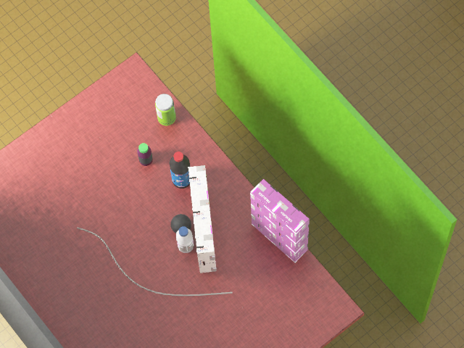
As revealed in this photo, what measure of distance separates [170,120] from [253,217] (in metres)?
0.452

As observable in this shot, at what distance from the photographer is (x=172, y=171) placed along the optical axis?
481.9 centimetres

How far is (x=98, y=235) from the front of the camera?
4.877m

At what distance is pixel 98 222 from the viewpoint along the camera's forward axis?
16.076ft

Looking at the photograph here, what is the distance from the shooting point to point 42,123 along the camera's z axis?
503.6 cm

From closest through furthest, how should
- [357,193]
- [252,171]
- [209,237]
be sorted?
[209,237] → [357,193] → [252,171]

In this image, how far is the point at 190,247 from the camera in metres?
4.821

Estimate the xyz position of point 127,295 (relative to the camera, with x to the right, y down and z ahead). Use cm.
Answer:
(-33.3, 38.6, 480.5)

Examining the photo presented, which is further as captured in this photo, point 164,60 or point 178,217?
point 164,60

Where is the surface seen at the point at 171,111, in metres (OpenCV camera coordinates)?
(-0.197, -0.205, 4.929)

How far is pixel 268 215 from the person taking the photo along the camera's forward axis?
15.273 ft

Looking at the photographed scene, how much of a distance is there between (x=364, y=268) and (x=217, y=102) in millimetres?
880

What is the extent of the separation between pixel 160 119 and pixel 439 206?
3.258ft

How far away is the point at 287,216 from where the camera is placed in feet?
15.023

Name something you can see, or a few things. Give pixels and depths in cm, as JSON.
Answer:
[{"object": "ball", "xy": [180, 222], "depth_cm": 482.1}]

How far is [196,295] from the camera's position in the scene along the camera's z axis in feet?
15.729

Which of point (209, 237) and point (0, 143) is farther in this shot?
point (0, 143)

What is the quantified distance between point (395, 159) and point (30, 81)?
1885 millimetres
